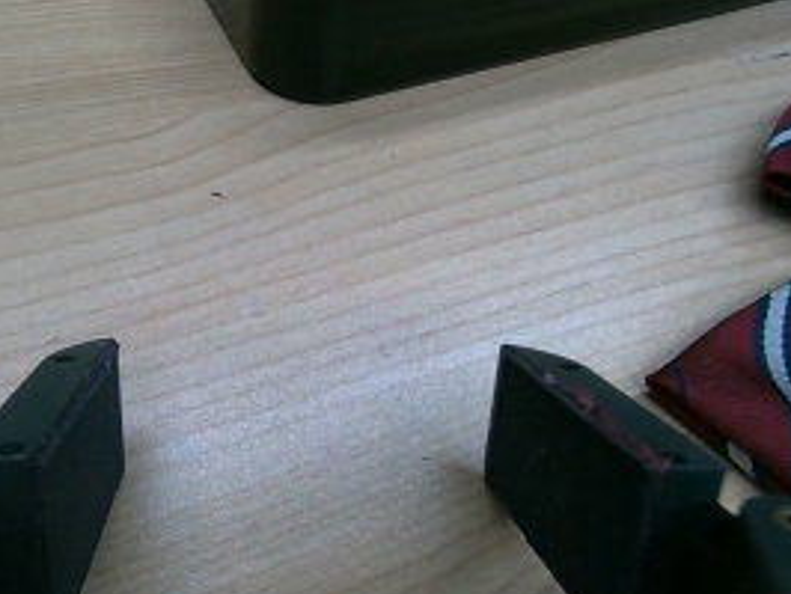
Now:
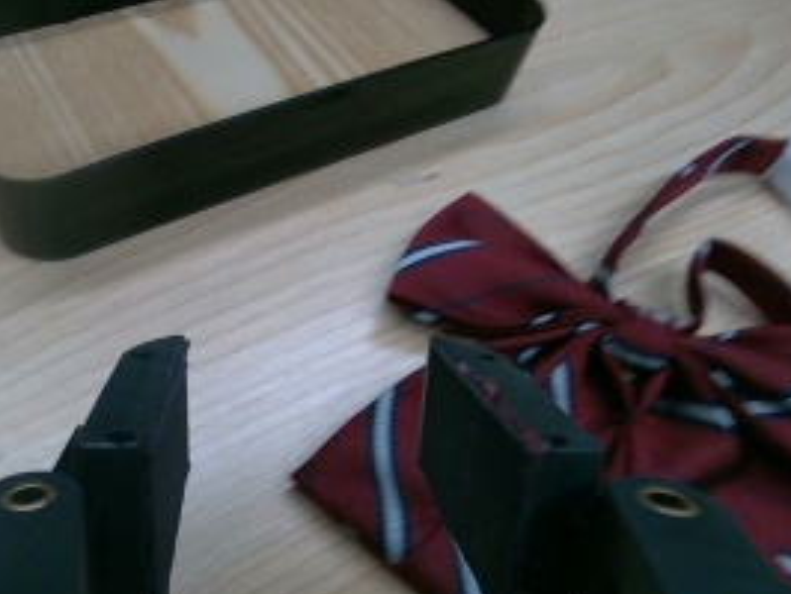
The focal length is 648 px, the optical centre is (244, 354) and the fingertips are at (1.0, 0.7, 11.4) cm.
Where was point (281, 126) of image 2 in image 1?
out of view
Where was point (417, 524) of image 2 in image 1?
out of view
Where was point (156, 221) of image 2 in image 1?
[434, 74]
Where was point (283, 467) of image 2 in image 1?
[629, 369]
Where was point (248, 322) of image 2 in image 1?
[560, 196]
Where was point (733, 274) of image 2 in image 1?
out of view
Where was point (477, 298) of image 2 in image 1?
out of view
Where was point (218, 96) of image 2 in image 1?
out of view
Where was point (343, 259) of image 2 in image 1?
[676, 138]
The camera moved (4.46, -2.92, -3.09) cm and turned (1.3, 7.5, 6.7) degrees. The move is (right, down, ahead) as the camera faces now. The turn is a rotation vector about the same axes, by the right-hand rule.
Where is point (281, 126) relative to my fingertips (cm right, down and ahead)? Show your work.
In image 1: out of view, so can't triangulate
Depth by eye: about 18.7 cm
Right of the camera = (x - centre x) * depth / focal length = (281 - 244) * 18.7 / 648 = 1.1 cm
Down from the camera = (y - centre y) * depth / focal length = (126 - 354) * 18.7 / 648 = -6.6 cm
From the fingertips = (right, down, depth) - fingertips = (1.1, -6.6, 18.7) - (1.0, 0.7, 11.4) = (0.1, -7.3, 7.3) cm
Is that point where the fingertips would close? no
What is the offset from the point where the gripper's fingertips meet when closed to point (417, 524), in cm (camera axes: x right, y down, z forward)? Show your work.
In image 1: out of view, so can't triangulate
Depth by eye: about 14.2 cm
Right of the camera = (x - centre x) * depth / focal length = (417 - 244) * 14.2 / 648 = 3.8 cm
Down from the camera = (y - centre y) * depth / focal length = (524 - 354) * 14.2 / 648 = 3.7 cm
From the fingertips = (right, down, depth) - fingertips = (3.8, 3.7, 14.2) - (1.0, 0.7, 11.4) = (2.8, 3.0, 2.8) cm
Is that point where the fingertips would close? no
